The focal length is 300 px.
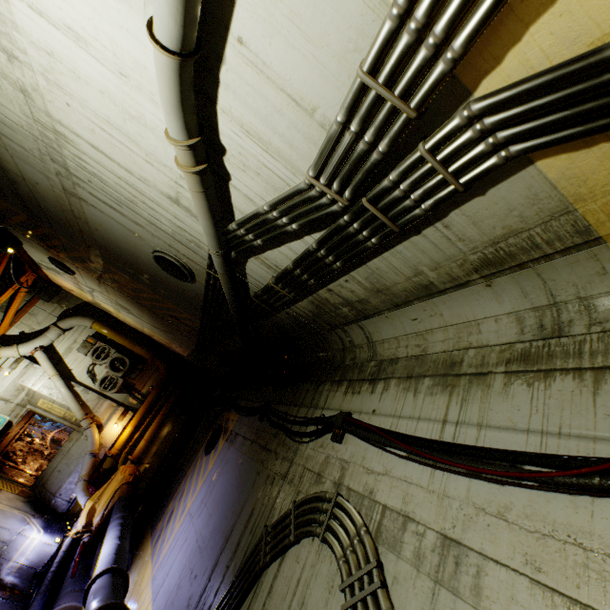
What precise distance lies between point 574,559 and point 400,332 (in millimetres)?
2477

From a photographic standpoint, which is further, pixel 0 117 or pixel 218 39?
pixel 0 117

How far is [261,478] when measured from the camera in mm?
4973

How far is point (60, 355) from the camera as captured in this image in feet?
43.0

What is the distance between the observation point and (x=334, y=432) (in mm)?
3939

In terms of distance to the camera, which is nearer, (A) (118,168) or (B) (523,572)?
(B) (523,572)

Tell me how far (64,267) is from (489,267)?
11.5 metres

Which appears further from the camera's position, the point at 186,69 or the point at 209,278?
the point at 209,278

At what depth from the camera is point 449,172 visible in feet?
6.41

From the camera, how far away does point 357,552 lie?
2.60 m

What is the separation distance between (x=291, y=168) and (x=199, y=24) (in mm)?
1072

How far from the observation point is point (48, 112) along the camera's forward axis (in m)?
3.46

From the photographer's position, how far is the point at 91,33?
2379 mm

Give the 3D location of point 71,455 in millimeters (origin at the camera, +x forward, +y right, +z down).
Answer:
(12445, -9509, 6125)

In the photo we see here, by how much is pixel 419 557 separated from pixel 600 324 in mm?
2112

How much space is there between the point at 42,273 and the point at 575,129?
15.9 m

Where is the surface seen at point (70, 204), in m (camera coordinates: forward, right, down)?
(5.39, -4.15, -1.78)

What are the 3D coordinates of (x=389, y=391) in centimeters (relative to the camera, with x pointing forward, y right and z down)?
(360, 100, 102)

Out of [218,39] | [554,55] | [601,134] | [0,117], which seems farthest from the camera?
[0,117]

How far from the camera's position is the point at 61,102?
3213 millimetres

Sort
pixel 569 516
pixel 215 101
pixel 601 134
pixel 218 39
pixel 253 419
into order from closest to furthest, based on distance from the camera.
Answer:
pixel 601 134
pixel 569 516
pixel 218 39
pixel 215 101
pixel 253 419

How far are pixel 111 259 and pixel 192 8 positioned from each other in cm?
653

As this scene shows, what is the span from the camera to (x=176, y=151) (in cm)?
265
